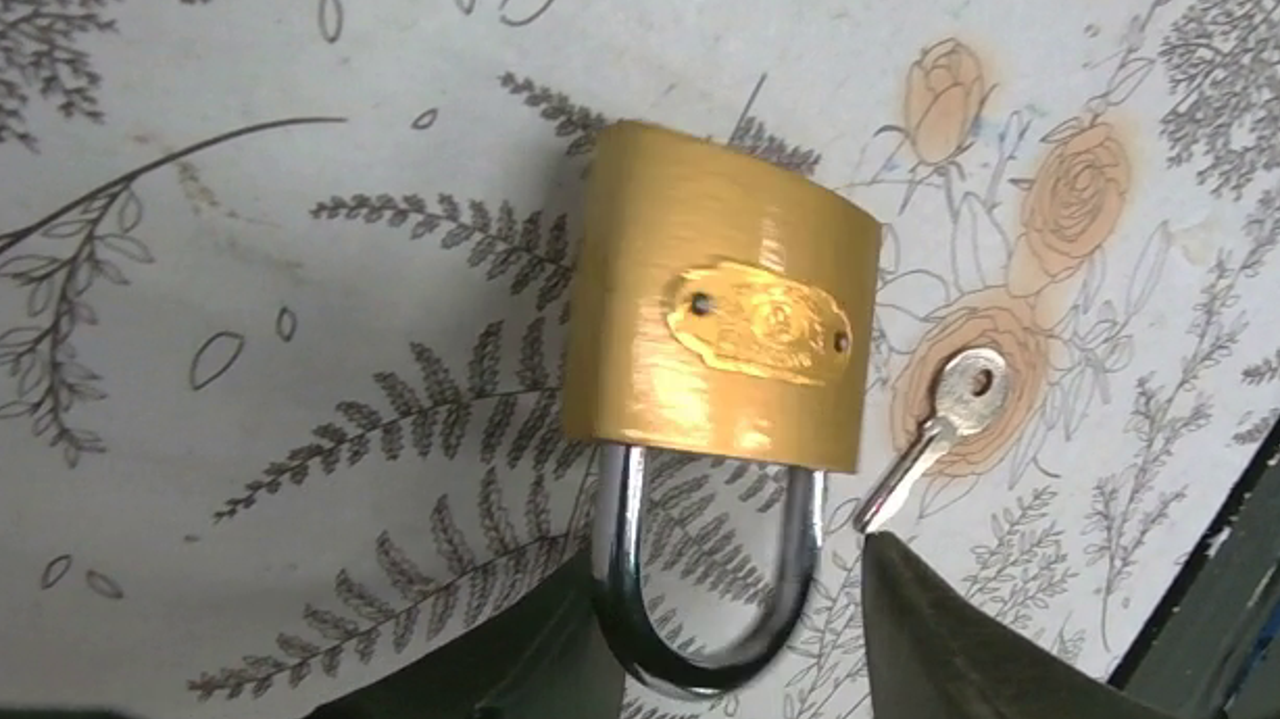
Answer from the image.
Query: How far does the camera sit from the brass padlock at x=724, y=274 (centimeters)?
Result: 11.1 cm
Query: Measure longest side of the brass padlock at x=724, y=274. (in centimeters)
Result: 7.6 cm
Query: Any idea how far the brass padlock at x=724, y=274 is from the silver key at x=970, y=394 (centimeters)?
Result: 8.1 cm
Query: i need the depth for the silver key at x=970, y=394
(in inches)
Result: 7.0 in
